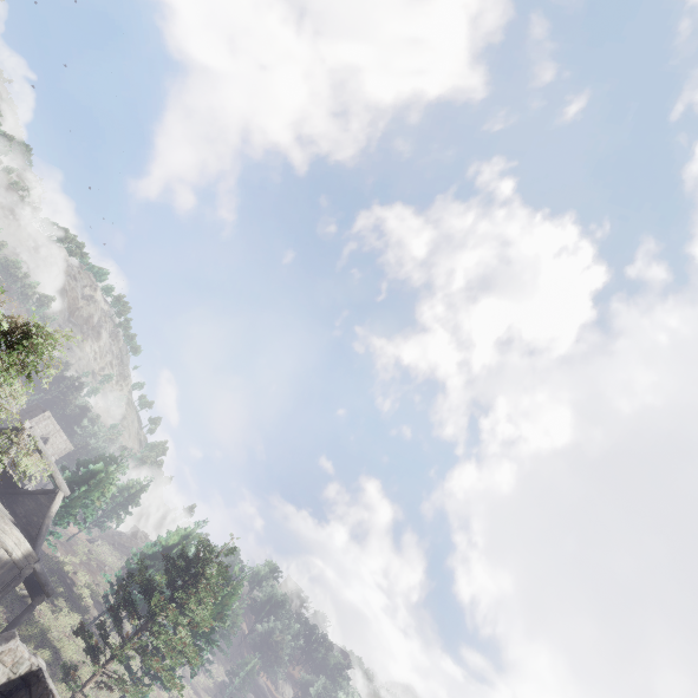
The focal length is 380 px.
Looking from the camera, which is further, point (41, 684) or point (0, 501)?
point (0, 501)

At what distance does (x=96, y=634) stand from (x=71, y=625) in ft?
18.4

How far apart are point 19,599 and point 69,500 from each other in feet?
22.0

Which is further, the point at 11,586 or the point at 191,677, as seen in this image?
the point at 191,677

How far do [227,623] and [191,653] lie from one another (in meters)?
11.1

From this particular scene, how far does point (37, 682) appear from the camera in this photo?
9742 mm

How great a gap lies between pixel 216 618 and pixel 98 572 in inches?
1392

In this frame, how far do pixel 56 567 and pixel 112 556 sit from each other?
36.4 meters

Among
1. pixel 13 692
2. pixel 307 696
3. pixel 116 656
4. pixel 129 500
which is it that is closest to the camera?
pixel 13 692

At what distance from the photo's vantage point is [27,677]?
9.83m

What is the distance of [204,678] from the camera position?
5717cm

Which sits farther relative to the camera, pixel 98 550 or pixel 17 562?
pixel 98 550

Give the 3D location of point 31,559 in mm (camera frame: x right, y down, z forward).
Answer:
(-16300, 10779, 18974)

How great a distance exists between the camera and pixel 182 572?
69.9 feet

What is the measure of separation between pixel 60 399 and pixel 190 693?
55980 millimetres

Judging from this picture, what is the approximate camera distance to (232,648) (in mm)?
76039

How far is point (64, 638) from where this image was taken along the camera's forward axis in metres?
28.1

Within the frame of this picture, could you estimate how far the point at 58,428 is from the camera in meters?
44.3

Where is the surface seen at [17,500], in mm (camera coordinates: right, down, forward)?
(-20946, 9547, 23299)

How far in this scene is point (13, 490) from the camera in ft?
78.2

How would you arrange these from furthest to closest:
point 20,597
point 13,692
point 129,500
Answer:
point 129,500 → point 20,597 → point 13,692

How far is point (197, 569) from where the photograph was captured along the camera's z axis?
21.8m

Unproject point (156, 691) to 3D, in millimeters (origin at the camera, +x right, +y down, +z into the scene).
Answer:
(-17815, 31570, 34527)
